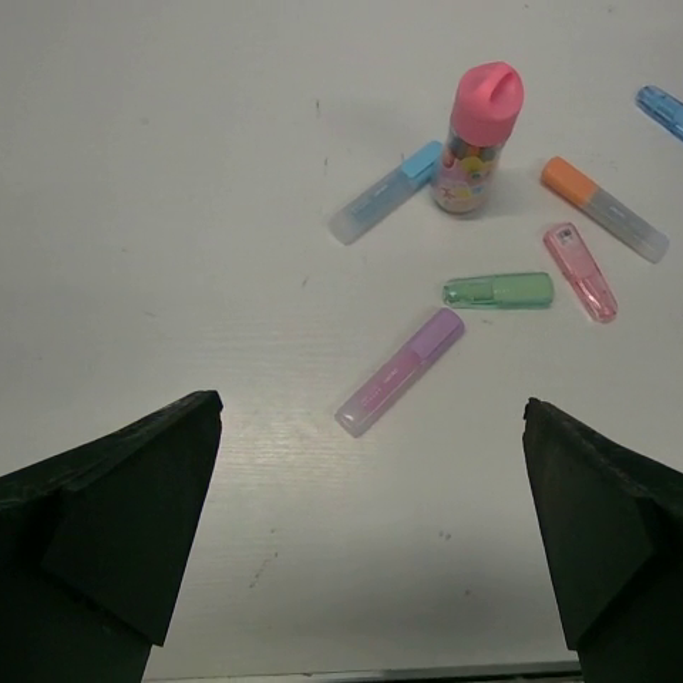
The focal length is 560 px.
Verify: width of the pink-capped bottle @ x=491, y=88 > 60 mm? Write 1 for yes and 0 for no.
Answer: 0
